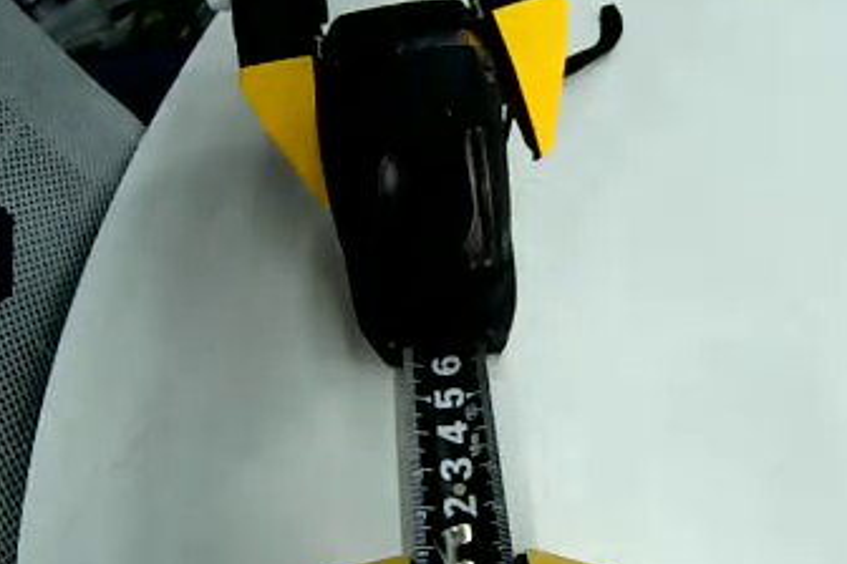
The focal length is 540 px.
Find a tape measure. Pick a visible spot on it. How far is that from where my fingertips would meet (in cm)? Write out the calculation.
Where the fingertips would meet: pixel (485, 536), depth: about 12.5 cm
Tape measure: pixel (457, 532), depth: about 11.4 cm
Ahead = object depth - fingertip depth = 11.4 - 12.5 = -1.1 cm
Right of the fingertips: about -0.7 cm
Down from the fingertips: about -0.6 cm
Distance = sqrt(ahead^2 + right^2 + down^2) = sqrt((-1.1)^2 + (-0.7)^2 + (-0.6)^2) = 1.4 cm
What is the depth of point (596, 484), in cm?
13.0
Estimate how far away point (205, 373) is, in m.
0.16
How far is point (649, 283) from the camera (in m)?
0.16
